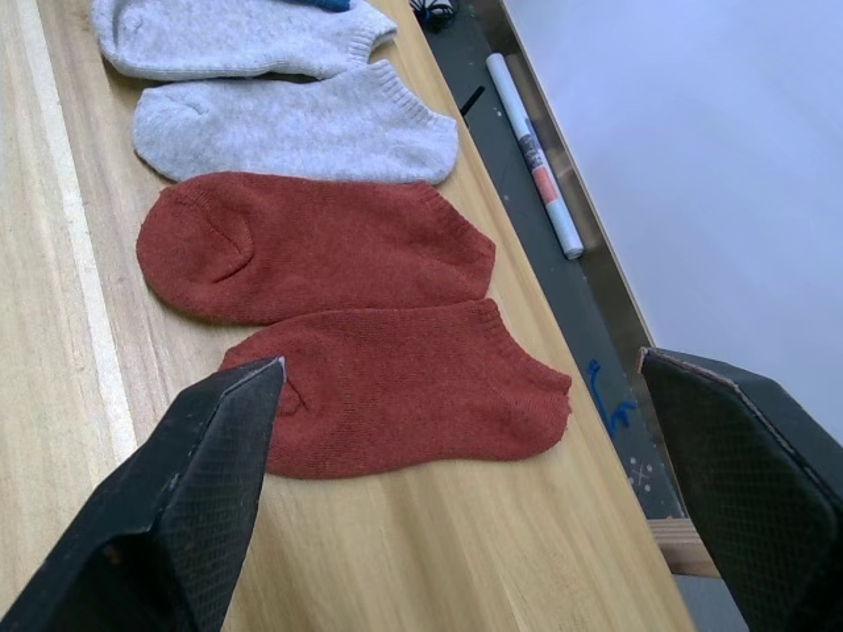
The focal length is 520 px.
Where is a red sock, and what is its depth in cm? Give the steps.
Position in the image: (390, 389)
Opposite edges: (389, 309), (405, 465)
Size in pixels = sqrt((405 - 389)^2 + (465 - 309)^2) = 157 px
Real size: about 8.4 cm
Depth = focal length * real size / size in pixels = 520 * 8.4 / 157 = 27.8 cm
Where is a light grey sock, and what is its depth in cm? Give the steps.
Position in the image: (356, 125)
Opposite edges: (135, 118), (455, 122)
Size in pixels = sqrt((455 - 135)^2 + (122 - 118)^2) = 320 px
Real size: about 20.5 cm
Depth = focal length * real size / size in pixels = 520 * 20.5 / 320 = 33.3 cm
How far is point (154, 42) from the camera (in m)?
0.30
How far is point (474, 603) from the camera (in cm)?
24.5
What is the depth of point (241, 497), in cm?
7.9
